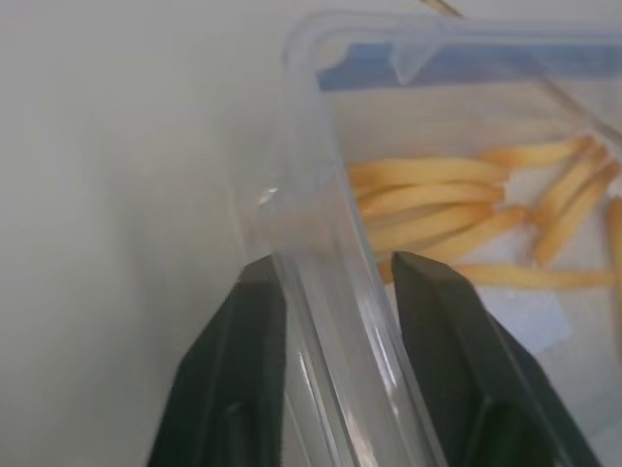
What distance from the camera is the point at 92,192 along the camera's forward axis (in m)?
0.124

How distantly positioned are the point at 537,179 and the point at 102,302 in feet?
0.532

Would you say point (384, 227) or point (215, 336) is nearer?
point (215, 336)

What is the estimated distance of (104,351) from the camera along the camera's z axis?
0.367ft

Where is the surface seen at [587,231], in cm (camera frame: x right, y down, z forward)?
(11.3, -0.1, 17.6)

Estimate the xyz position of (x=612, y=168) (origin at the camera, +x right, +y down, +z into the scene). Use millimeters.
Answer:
(137, -30, 195)

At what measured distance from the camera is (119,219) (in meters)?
0.124

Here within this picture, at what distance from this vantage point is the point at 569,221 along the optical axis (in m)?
0.172

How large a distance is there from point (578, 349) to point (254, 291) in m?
0.142

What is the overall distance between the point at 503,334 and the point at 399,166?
0.086 m

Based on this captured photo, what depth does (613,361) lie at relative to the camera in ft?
0.538

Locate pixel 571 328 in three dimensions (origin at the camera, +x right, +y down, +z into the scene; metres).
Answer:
(0.098, 0.036, 0.162)

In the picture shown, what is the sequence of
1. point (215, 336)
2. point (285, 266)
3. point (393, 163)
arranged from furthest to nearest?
point (393, 163), point (285, 266), point (215, 336)

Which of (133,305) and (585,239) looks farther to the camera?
(585,239)

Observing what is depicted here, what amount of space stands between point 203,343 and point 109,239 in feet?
0.223

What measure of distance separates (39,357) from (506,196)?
158 millimetres

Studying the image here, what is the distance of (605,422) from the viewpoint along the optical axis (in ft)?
0.507

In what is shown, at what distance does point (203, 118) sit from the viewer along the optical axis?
14.1 cm

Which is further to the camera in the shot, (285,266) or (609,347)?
(609,347)

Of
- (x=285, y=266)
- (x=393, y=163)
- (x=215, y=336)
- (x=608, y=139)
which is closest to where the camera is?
(x=215, y=336)

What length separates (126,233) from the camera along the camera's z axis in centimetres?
12.4

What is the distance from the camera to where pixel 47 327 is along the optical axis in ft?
0.359
